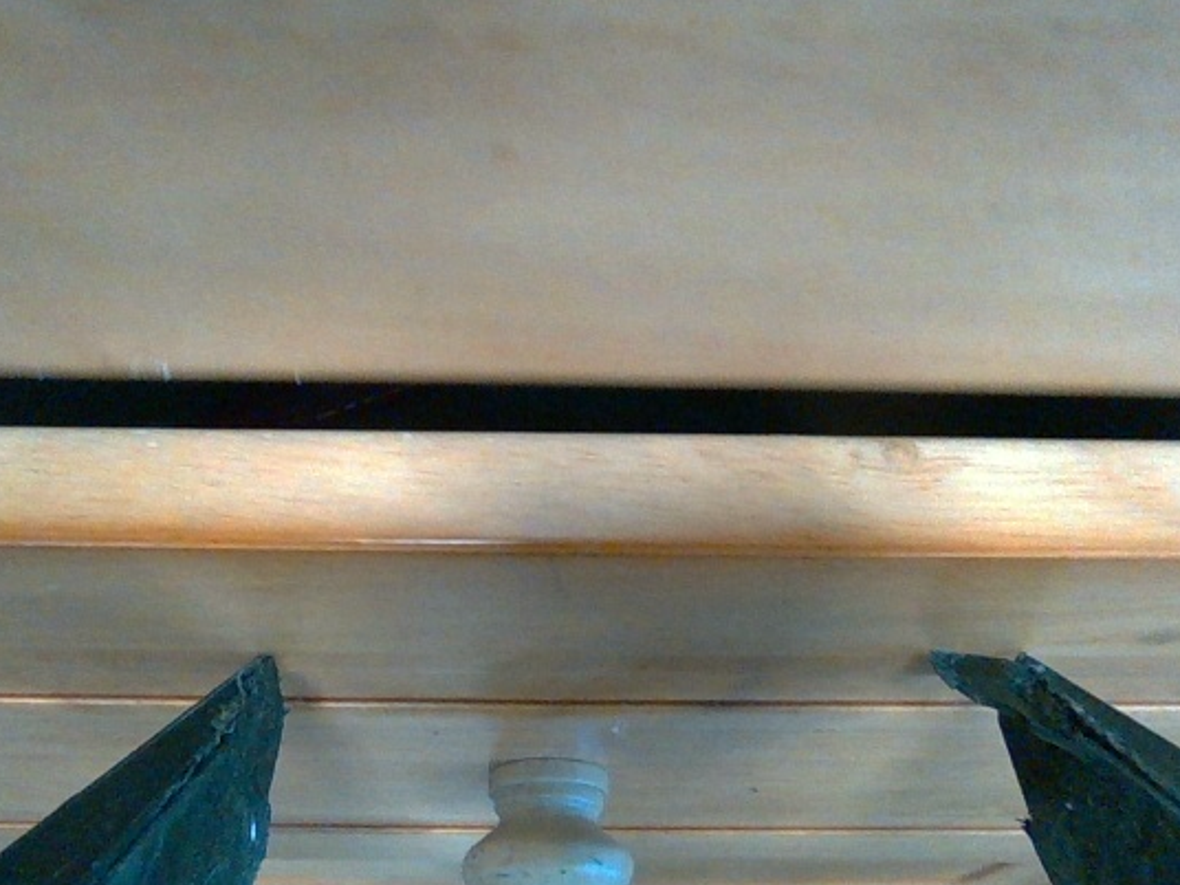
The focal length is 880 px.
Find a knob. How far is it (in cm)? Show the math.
Pixel: (547, 844)
Edges: (492, 828), (632, 868)
Size in the image = √((632 - 492)² + (868 - 828)²) = 146 px
Actual size ≈ 1.8 cm
Depth = focal length · actual size / size in the image = 880 · 1.8 / 146 = 10.8 cm
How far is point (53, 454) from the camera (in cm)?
7.4
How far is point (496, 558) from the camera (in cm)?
7.9
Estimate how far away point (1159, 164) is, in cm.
6.2
